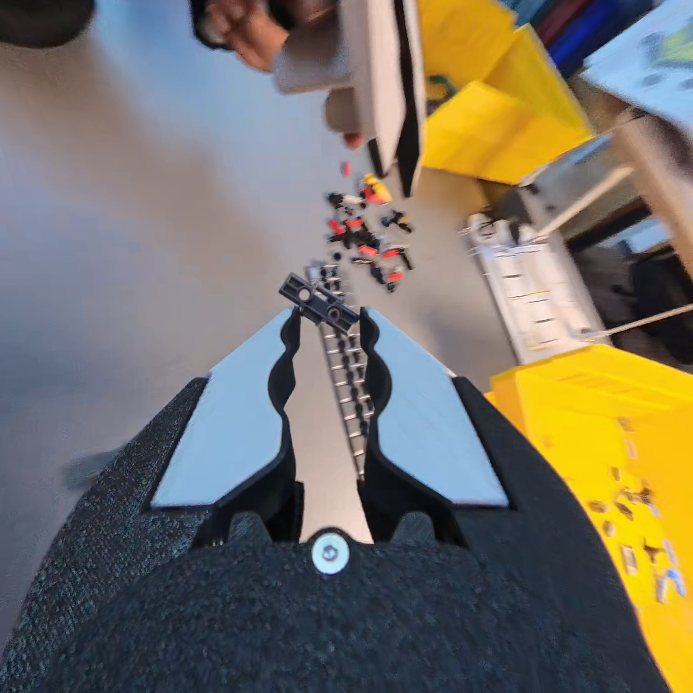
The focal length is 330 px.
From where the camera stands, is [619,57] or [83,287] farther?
[619,57]

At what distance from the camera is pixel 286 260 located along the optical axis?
250 millimetres

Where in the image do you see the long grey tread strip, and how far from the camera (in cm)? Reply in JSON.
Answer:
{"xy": [349, 382], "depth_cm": 23.9}

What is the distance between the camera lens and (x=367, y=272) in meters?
0.291

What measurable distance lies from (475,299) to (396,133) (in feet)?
0.830

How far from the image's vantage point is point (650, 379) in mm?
301

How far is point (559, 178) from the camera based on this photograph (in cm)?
293.2

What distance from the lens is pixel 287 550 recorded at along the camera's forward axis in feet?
0.171

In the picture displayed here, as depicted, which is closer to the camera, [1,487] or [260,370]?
[260,370]

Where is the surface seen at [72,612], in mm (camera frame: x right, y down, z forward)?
(-40, 39, 47)

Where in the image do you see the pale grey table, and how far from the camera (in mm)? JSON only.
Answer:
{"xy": [113, 247], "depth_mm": 188}

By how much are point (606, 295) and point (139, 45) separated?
3062 mm

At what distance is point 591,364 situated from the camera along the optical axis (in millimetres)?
258

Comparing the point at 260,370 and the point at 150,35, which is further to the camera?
the point at 150,35

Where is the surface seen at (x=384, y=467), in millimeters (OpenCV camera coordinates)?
(8, 26, 71)

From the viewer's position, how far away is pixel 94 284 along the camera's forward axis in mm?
176

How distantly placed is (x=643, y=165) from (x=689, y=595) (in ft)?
1.413

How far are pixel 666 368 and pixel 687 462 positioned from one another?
0.184 m

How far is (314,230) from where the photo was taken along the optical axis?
10.88 inches
